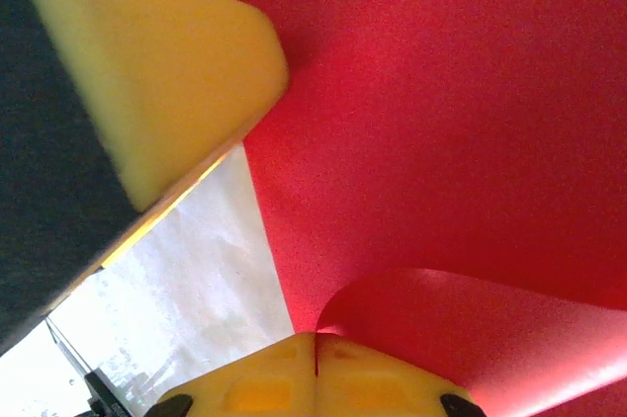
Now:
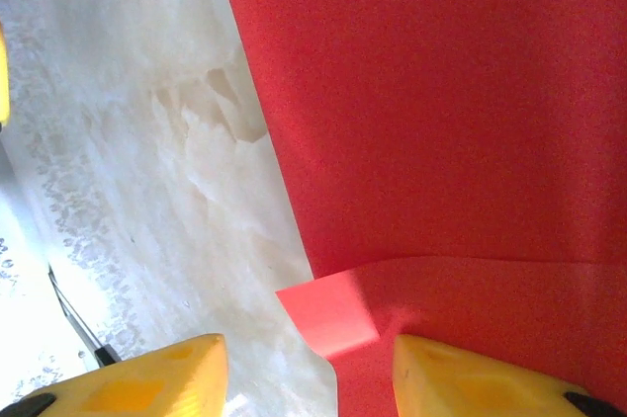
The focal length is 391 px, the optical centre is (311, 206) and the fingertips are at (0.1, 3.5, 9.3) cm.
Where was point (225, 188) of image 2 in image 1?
[195, 200]
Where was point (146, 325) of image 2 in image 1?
[137, 350]
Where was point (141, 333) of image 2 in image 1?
[133, 358]
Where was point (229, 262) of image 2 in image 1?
[202, 272]
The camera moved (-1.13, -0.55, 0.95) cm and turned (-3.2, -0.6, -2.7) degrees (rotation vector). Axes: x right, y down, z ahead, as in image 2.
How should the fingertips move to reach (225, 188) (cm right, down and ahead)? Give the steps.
Match in image 1: (195, 200)
Lens distortion: small
Corrected for the turn = (195, 200) rotated by (3.2, 0.6, 2.7) degrees = (200, 173)
Disparity in x = 200 - 225 = -25 px
Pixels from centre = 200 - 311 = -111 px
Depth = (focal length * move right - pixels from centre * move ahead) / disparity = (391 * (-1.13) - (-111) * 0.95) / (-25) = (-441.83 - (-105.45)) / (-25) = -336.38 / (-25) = 13.5 cm
Right of the camera = (x - centre x) * depth / focal length = (225 - 311) * 13.5 / 391 = -3.0 cm
Down from the camera = (y - centre y) * depth / focal length = (188 - 206) * 13.5 / 391 = -0.6 cm
From the fingertips = (right, down, depth) - fingertips = (-3.0, -0.6, 13.5) - (0.1, 3.5, 9.3) = (-3.1, -4.1, 4.2) cm
Between the fingers? no
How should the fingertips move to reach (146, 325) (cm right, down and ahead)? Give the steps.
Match in image 1: (137, 350)
Lens distortion: small
Corrected for the turn = (137, 350) rotated by (3.2, 0.6, 2.7) degrees = (139, 317)
Disparity in y = 317 - 325 = -8 px, too small to triangulate
Depth ≈ 26.4 cm
Right of the camera ≈ -11.3 cm
Down from the camera ≈ 8.1 cm
From the fingertips = (right, down, depth) - fingertips = (-11.3, 8.1, 26.4) - (0.1, 3.5, 9.3) = (-11.4, 4.6, 17.1) cm
Between the fingers? no
